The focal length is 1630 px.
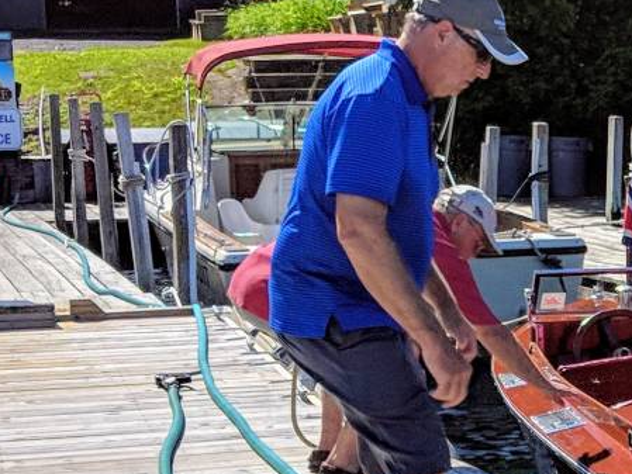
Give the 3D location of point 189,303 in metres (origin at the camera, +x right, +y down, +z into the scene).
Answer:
(-0.91, 0.48, 11.94)

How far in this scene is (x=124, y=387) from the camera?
7643 millimetres

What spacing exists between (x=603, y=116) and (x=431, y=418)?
15.9m

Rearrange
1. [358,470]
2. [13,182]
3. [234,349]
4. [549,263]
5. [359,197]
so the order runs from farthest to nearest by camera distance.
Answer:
[13,182]
[549,263]
[234,349]
[358,470]
[359,197]

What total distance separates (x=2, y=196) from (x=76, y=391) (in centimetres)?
1244

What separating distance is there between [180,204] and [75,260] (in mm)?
2725

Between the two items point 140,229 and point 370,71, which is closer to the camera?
point 370,71

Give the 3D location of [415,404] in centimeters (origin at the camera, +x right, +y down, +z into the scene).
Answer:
(23, 38, 372)

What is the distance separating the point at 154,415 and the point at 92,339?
2021 mm

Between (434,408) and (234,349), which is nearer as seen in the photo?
(434,408)

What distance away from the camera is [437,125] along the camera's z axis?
58.6 feet

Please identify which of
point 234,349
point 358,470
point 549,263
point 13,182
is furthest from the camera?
point 13,182

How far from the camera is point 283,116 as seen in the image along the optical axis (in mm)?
14621

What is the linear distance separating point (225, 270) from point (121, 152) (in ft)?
8.19

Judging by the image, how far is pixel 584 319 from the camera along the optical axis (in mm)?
7533

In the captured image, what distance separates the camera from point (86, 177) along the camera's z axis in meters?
20.7

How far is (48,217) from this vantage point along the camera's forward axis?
1856cm

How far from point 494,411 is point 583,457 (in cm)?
494

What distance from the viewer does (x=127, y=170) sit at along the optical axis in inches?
535

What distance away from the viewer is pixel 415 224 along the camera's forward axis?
12.0 feet

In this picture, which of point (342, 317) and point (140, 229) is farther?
point (140, 229)

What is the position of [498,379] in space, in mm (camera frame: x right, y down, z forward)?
(849, 661, 7517)

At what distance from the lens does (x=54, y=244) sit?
1510 centimetres
